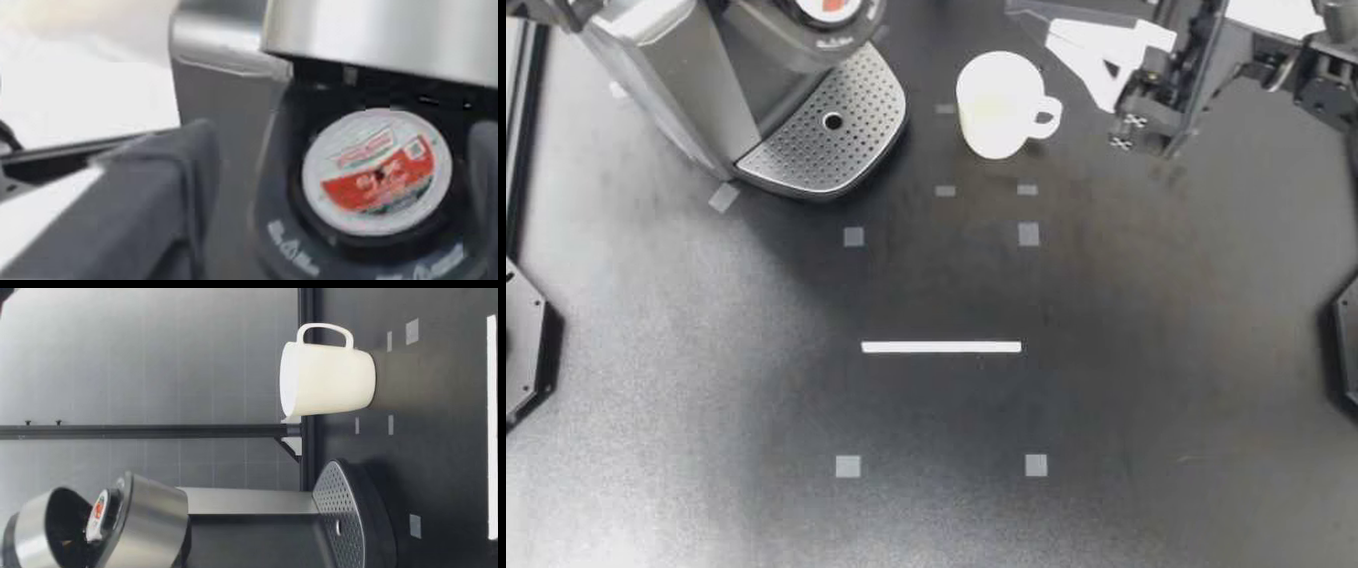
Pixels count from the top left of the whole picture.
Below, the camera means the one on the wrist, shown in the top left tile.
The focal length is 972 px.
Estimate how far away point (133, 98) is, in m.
0.953
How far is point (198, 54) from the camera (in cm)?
40.7
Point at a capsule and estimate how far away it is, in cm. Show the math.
Location: (373, 169)
Edges: (302, 173), (451, 173)
Apparent size = 451 - 302 = 149 px
True size ≈ 4.7 cm
Depth = focal length · true size / apparent size = 972 · 4.7 / 149 = 30.7 cm
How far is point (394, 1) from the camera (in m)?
0.312
